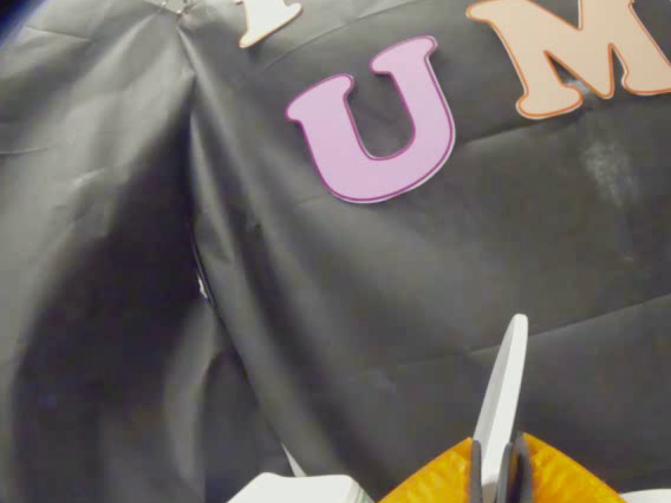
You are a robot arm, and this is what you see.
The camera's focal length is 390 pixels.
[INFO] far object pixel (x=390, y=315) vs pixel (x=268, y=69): pixel (x=268, y=69)
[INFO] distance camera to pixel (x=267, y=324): 71 cm
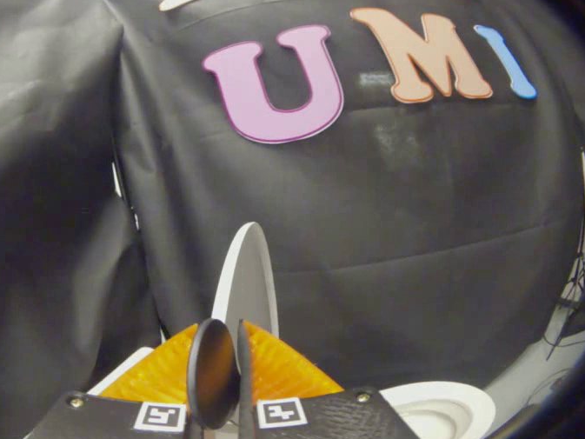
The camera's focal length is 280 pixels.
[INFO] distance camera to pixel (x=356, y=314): 63 cm
